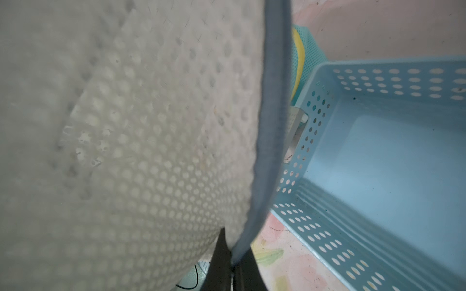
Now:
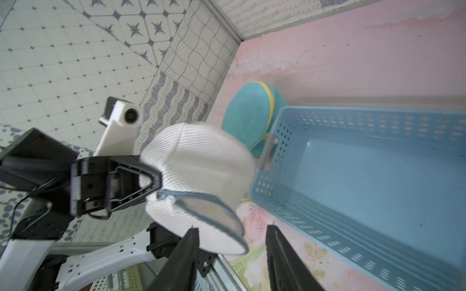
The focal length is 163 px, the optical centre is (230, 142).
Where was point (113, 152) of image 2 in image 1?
moved
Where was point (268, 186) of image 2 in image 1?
[289, 181]
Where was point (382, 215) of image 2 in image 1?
out of view
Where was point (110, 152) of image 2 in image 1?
moved
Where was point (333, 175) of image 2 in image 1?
[397, 178]
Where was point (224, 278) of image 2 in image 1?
hidden
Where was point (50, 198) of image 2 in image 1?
moved
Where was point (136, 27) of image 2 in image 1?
out of view
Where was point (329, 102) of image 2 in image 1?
[404, 52]
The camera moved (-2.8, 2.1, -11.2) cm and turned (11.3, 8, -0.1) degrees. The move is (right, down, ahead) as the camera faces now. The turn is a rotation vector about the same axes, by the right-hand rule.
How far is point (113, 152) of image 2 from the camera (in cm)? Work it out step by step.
Match in image 1: it moved, so can't triangulate
Depth ≈ 23.7 cm
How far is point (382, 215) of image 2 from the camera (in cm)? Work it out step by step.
Match in image 1: out of view, so can't triangulate
Depth ≈ 26.2 cm
